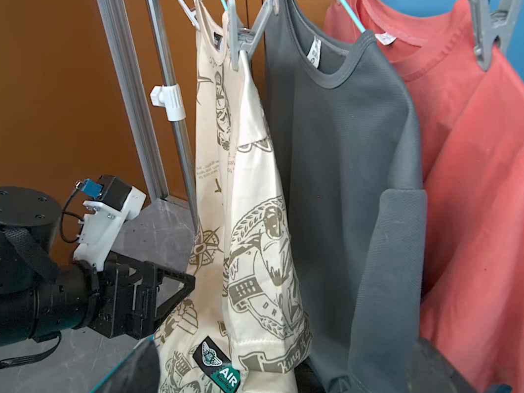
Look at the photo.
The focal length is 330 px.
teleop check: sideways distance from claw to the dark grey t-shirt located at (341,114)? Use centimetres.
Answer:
Right by 4.4 cm.
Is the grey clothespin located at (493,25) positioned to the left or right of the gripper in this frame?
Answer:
Right.
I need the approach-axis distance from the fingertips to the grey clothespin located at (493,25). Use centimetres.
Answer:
About 14.8 cm.
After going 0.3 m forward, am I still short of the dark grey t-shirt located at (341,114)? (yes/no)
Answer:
No.
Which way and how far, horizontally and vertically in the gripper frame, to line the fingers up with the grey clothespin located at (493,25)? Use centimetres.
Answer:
Right by 12.1 cm, up by 7.1 cm.
